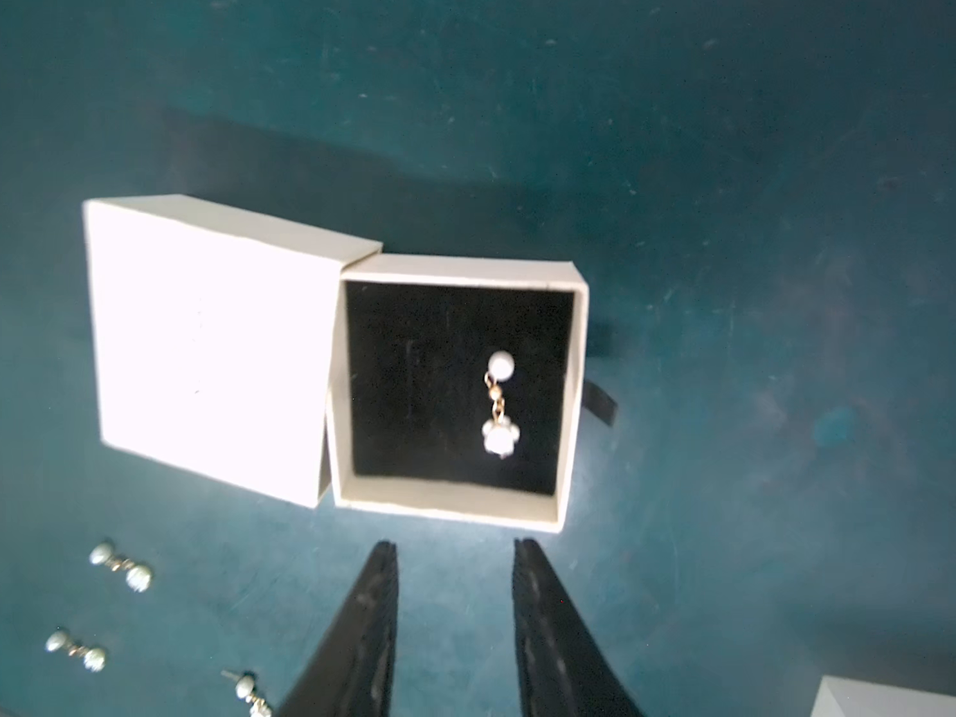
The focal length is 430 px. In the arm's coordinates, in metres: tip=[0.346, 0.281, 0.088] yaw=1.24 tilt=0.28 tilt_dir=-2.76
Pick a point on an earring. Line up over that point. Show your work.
Earring: pixel (500, 431)
Going straight down, the gripper lands at: (474, 442)
Offset right in the picture: about 0.008 m
Offset up in the picture: about 0.006 m
Picture right, in the arm's axes = (cos(yaw), sin(yaw)) = (cos(1.24), sin(1.24)) = (0.325, 0.946)
Picture up, in the arm's axes = (-sin(yaw), cos(yaw)) = (-0.946, 0.325)
Move = offset right * picture right + offset up * picture up = 0.008 * (0.325, 0.946) + 0.006 * (-0.946, 0.325) = (-0.003, 0.010) m
Target = tip + move = (0.346, 0.281) + (-0.003, 0.010) = (0.343, 0.291) m
Length of the move = sqrt((-0.003)^2 + 0.010^2) = 0.010 m
Lined up to begin with (within 0.02 m)? 0.010 < 0.02, so yes
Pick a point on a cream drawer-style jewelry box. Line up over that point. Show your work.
Cream drawer-style jewelry box: pixel (294, 353)
Going straight down, the gripper lands at: (474, 442)
Offset right in the picture: about -0.054 m
Offset up in the picture: about 0.031 m
Picture right, in the arm's axes = (cos(yaw), sin(yaw)) = (cos(1.24), sin(1.24)) = (0.325, 0.946)
Picture up, in the arm's axes = (-sin(yaw), cos(yaw)) = (-0.946, 0.325)
Move = offset right * picture right + offset up * picture up = -0.054 * (0.325, 0.946) + 0.031 * (-0.946, 0.325) = (-0.047, -0.041) m
Target = tip + move = (0.346, 0.281) + (-0.047, -0.041) = (0.299, 0.240) m
Length of the move = sqrt((-0.047)^2 + (-0.041)^2) = 0.062 m
Lined up to begin with (within 0.02 m)? 0.062 >= 0.02, so no
